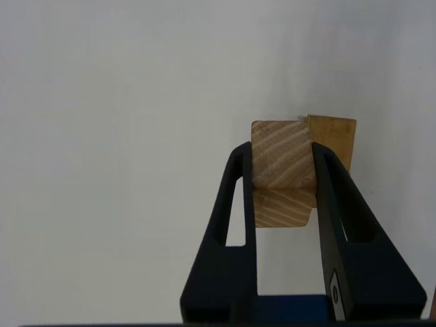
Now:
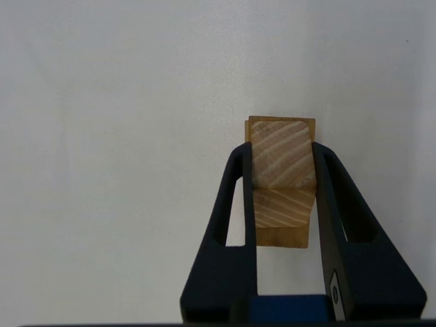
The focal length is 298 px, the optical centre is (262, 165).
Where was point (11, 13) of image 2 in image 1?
[126, 28]
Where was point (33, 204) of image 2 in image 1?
[129, 176]
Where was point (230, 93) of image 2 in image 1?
[291, 101]
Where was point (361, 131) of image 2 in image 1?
[384, 135]
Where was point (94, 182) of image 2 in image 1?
[180, 161]
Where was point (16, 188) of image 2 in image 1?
[117, 162]
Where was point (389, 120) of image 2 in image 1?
[405, 128]
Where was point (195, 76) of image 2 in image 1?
[266, 86]
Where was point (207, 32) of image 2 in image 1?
[277, 54]
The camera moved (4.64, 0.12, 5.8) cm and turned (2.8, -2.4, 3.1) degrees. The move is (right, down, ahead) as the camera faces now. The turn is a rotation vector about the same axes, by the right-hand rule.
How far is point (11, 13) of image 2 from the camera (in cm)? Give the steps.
In image 1: (126, 28)
Lens distortion: small
Corrected for the turn = (126, 28) rotated by (-2.8, 2.4, -3.1) degrees = (137, 54)
Parallax in x = 137 - 11 = 126 px
Pixels from centre = 137 - 262 = -125 px
Depth = (focal length × move right - pixels from centre × move ahead) / parallax = (298 × 4.64 - (-125) × 5.8) / 126 = (1382.72 - (-725)) / 126 = 2107.72 / 126 = 16.7 cm
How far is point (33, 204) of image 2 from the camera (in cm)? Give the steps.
In image 1: (129, 176)
Lens distortion: small
Corrected for the turn = (129, 176) rotated by (-2.8, 2.4, -3.1) degrees = (144, 197)
Parallax in x = 144 - 33 = 111 px
Pixels from centre = 144 - 262 = -118 px
Depth = (focal length × move right - pixels from centre × move ahead) / parallax = (298 × 4.64 - (-118) × 5.8) / 111 = (1382.72 - (-684.4)) / 111 = 2067.12 / 111 = 18.6 cm
